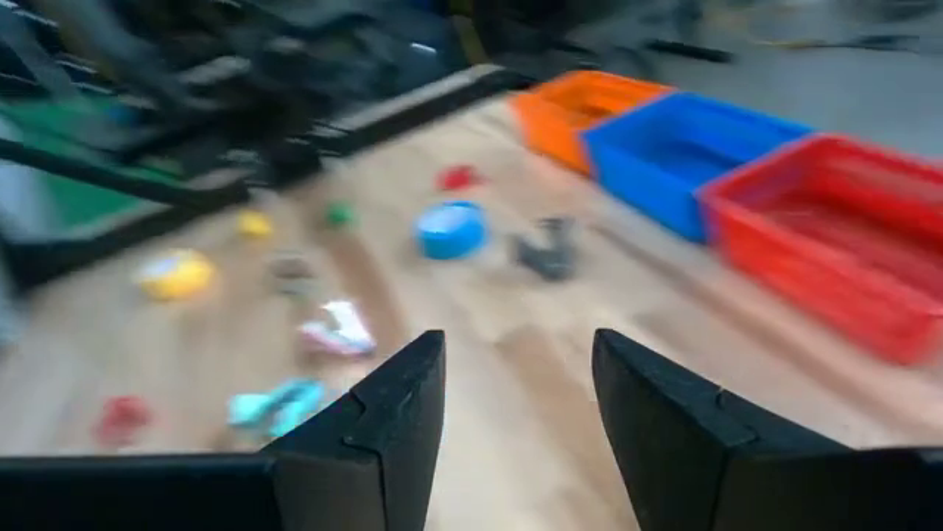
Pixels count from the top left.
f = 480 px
Input: pointing line of jaws within 3 centimetres of the blue tape roll seen at column 450, row 223
Output: No.
